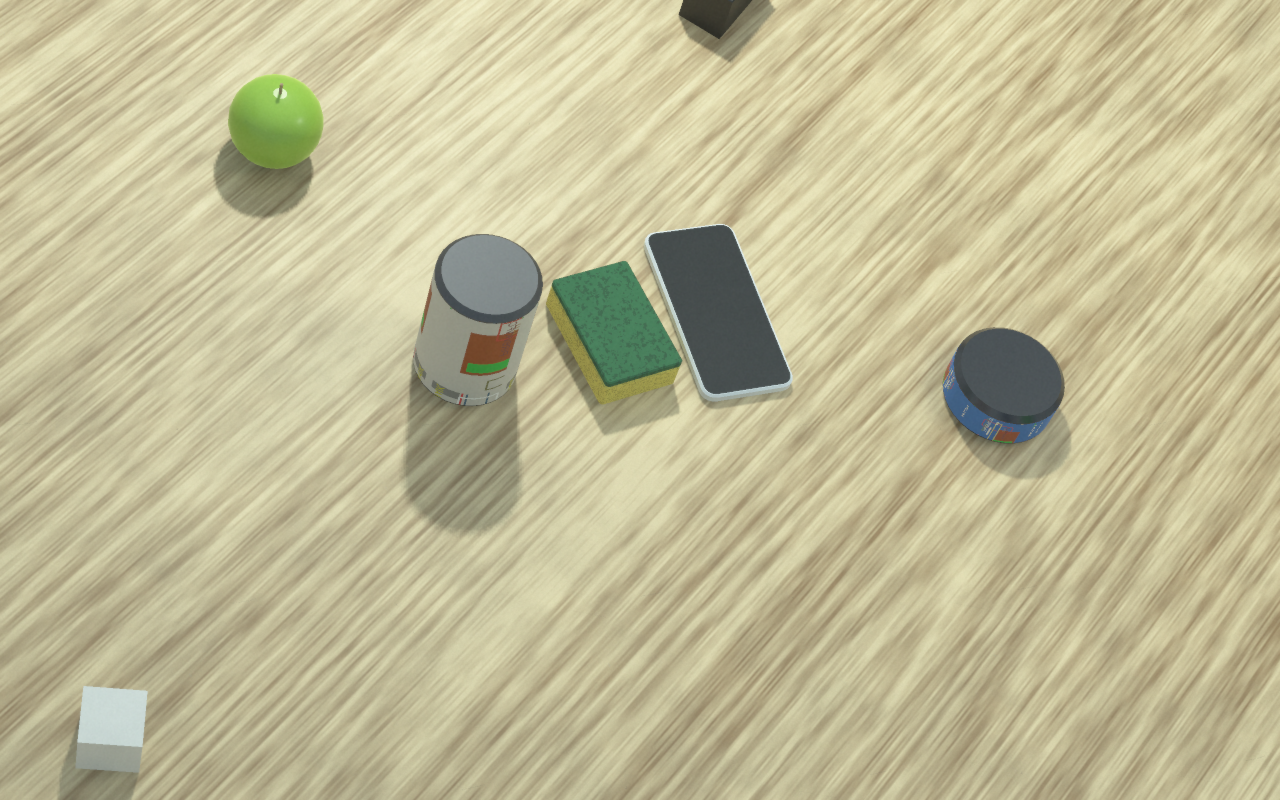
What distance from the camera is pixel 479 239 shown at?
1.732 m

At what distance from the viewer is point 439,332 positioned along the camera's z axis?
173.1cm

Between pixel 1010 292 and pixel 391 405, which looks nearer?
pixel 391 405

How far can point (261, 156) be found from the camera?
1832 millimetres

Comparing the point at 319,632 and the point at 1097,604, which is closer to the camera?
the point at 319,632

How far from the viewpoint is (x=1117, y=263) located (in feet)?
6.540

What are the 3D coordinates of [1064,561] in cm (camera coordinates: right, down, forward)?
(30.3, 11.5, 182.5)

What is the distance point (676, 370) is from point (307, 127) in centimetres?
31.7

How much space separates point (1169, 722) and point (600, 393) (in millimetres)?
457

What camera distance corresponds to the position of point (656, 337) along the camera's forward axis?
5.972ft

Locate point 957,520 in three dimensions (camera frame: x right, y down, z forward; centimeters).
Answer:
(22.7, 8.6, 182.5)

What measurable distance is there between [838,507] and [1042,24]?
0.535m

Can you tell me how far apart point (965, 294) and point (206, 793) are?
70.7cm

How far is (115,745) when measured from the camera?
155.3 centimetres

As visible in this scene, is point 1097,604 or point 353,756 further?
point 1097,604

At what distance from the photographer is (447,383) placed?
1.765 meters

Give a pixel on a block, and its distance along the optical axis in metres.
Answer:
[111, 729], 1.558 metres

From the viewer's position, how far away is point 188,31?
192.1 centimetres
